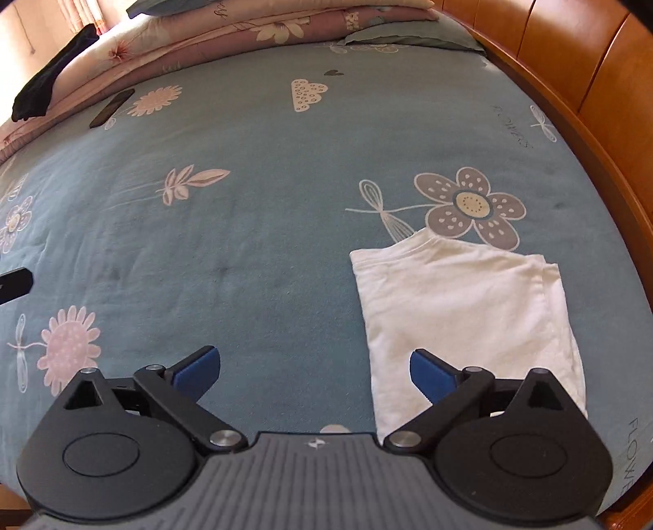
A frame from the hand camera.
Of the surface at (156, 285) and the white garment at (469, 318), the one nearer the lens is the white garment at (469, 318).
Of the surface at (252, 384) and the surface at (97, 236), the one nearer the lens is the surface at (252, 384).
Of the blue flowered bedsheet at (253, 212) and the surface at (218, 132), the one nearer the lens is the blue flowered bedsheet at (253, 212).
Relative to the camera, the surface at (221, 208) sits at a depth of 38.5 centimetres.
